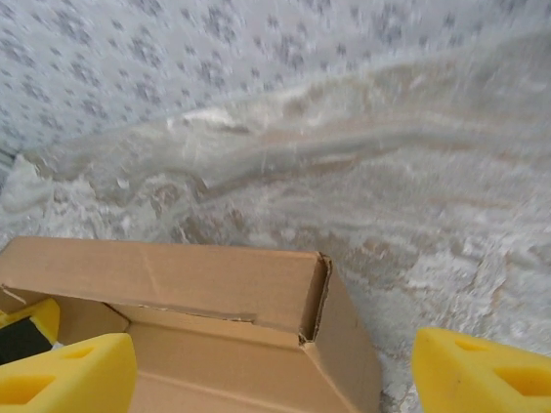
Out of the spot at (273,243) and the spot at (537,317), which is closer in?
The spot at (537,317)

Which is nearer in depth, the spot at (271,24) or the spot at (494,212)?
The spot at (494,212)

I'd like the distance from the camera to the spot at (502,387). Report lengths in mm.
Approximately 64 millimeters

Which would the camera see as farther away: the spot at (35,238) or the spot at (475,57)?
The spot at (475,57)

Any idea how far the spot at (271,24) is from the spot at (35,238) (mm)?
Approximately 320 millimeters

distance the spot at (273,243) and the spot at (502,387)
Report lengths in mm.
Approximately 342 millimeters

